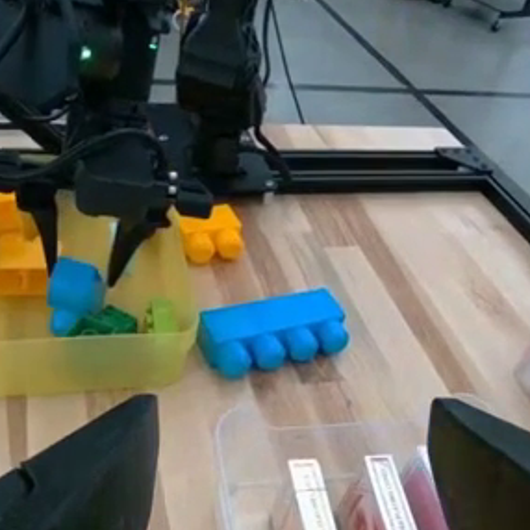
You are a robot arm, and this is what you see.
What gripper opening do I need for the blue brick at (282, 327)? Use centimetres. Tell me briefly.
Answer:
Roughly 6.0 cm.
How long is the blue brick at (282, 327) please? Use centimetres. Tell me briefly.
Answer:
That's around 12.9 cm.
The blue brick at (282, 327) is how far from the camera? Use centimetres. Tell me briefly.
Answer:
Somewhere near 51.6 cm.
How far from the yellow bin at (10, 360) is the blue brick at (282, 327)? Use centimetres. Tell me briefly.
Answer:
Looks like 22.0 cm.
